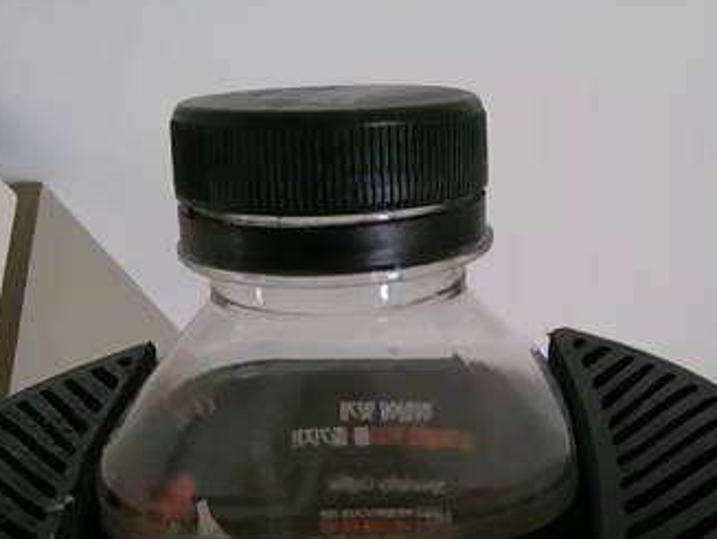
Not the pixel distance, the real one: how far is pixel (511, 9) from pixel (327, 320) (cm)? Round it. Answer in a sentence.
A string stretched from pixel (511, 9) to pixel (327, 320) would measure 60 centimeters.
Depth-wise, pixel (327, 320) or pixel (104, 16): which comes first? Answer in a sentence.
Of pixel (327, 320) and pixel (104, 16), nearest the camera position is pixel (327, 320).
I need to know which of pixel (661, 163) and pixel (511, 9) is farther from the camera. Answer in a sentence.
As for pixel (661, 163) and pixel (511, 9), the farther away is pixel (661, 163).
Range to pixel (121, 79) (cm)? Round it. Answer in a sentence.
The depth at pixel (121, 79) is 72 centimeters.
